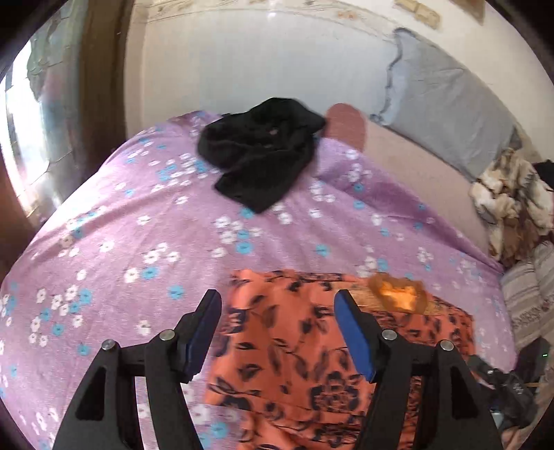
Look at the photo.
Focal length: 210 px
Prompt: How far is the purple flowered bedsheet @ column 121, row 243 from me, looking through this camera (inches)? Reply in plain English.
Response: The picture puts the purple flowered bedsheet @ column 121, row 243 at a depth of 11.1 inches.

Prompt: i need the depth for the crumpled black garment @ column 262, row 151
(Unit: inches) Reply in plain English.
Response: From where the picture was taken, the crumpled black garment @ column 262, row 151 is about 16.1 inches away.

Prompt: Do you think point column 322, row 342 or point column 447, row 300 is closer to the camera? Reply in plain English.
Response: From the camera's viewpoint, the closer of point column 322, row 342 and point column 447, row 300 is point column 322, row 342.

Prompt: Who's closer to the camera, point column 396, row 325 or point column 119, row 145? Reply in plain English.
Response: Looking at point column 396, row 325 and point column 119, row 145, what sits nearer the lens is point column 396, row 325.

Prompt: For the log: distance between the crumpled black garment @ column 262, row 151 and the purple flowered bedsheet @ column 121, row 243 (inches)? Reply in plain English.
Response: Measured in 3D, the distance from the crumpled black garment @ column 262, row 151 to the purple flowered bedsheet @ column 121, row 243 is 12.7 inches.

